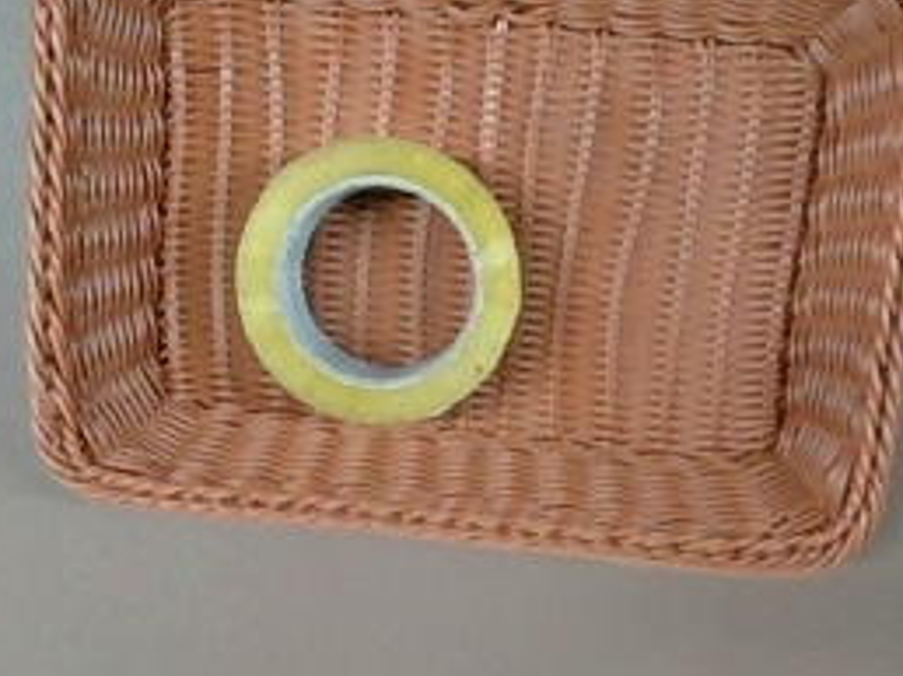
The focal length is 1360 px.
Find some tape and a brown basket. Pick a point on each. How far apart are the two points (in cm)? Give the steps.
Tape: at (358, 390), depth ≈ 55.3 cm
Brown basket: at (694, 106), depth ≈ 56.5 cm
Offset across the image ≈ 18.3 cm
Depth offset = 56.5 - 55.3 = 1.2 cm
Straight-line distance = √(offset across the image² + depth offset²) = √(18.3² + 1.2²) = 18.3 cm
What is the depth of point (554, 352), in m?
0.590
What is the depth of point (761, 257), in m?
0.578
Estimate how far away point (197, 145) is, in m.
0.576
